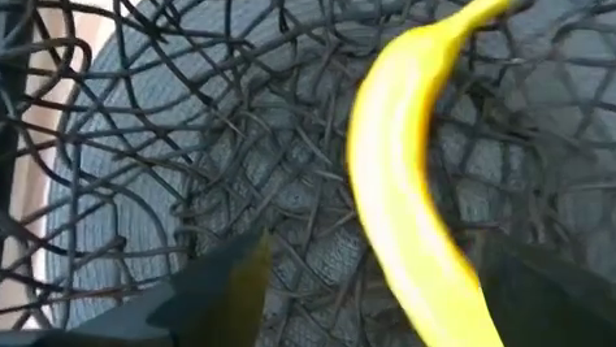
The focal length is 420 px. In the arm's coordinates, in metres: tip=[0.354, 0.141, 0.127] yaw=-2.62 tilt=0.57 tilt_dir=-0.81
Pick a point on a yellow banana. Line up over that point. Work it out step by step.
Yellow banana: pixel (429, 272)
Spot straight below the gripper: (386, 249)
Offset right in the image ~ 0.016 m
Offset up in the image ~ -0.009 m
Image right, in the arm's axes = (cos(yaw), sin(yaw)) = (cos(-2.62), sin(-2.62)) = (-0.867, -0.498)
Image up, in the arm's axes = (-sin(yaw), cos(yaw)) = (0.498, -0.867)
Move = offset right * image right + offset up * image up = 0.016 * (-0.867, -0.498) + (-0.009) * (0.498, -0.867) = (-0.018, 0.000) m
Target = tip + move = (0.354, 0.141) + (-0.018, 0.000) = (0.336, 0.141) m
Distance to move = sqrt((-0.018)**2 + 0.000**2) = 0.018 m
Lined up to begin with (within 0.02 m)? 0.018 < 0.02, so yes
